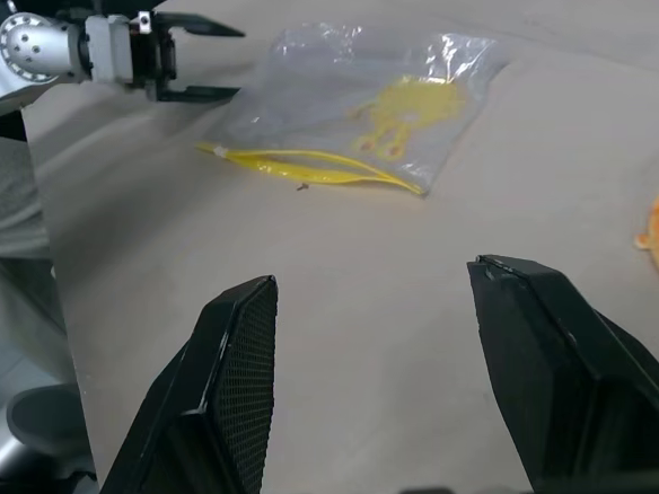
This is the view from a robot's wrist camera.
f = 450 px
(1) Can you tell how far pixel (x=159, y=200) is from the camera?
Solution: 35.4cm.
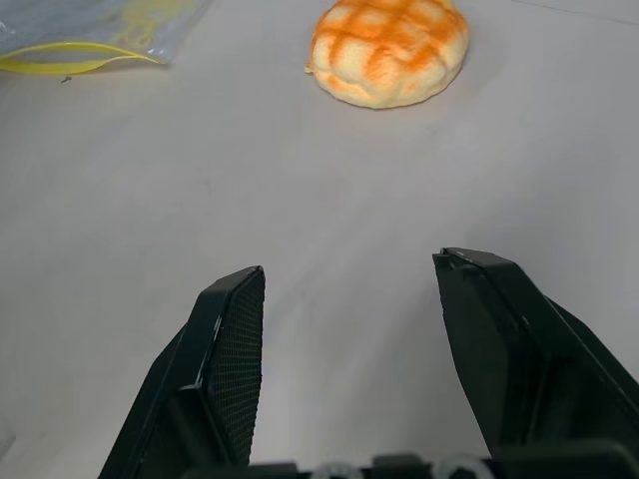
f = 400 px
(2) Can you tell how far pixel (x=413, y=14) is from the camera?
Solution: 22.2cm.
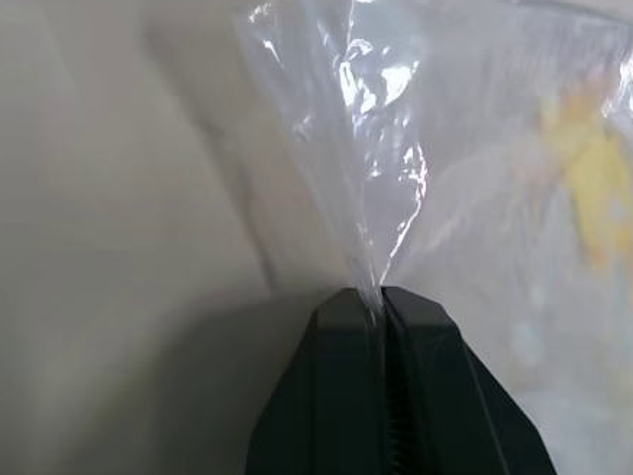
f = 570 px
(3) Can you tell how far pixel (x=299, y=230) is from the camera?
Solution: 9.8cm.
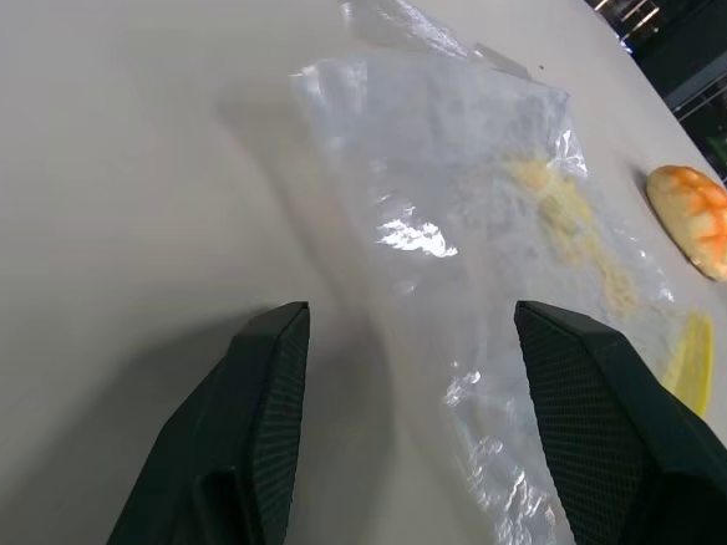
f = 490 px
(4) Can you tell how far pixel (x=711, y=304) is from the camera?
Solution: 31.0cm.
